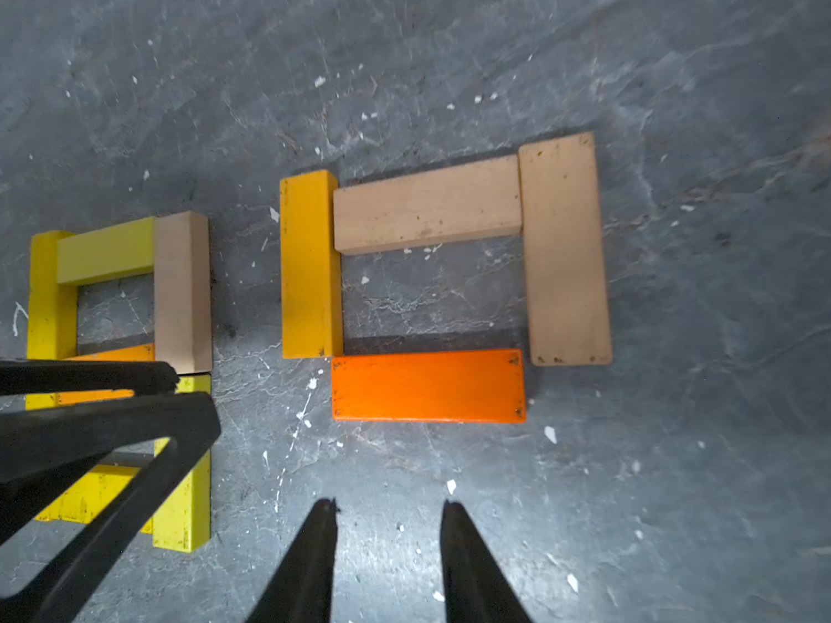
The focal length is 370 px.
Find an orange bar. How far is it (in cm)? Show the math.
Location: (450, 386)
Edge pixels: (332, 386), (524, 386)
Apparent size = 524 − 332 = 192 px
Real size ≈ 8.9 cm
Depth = focal length × real size / apparent size = 370 × 8.9 / 192 = 17.2 cm
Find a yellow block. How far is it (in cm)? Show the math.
Location: (306, 192)
Edge pixels: (307, 173), (313, 356)
Apparent size = √((313 − 307)² + (356 − 173)²) = 183 px
Real size ≈ 8.9 cm
Depth = focal length × real size / apparent size = 370 × 8.9 / 183 = 18.0 cm
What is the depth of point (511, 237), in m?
0.177
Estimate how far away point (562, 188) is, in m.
0.157
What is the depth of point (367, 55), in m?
0.209
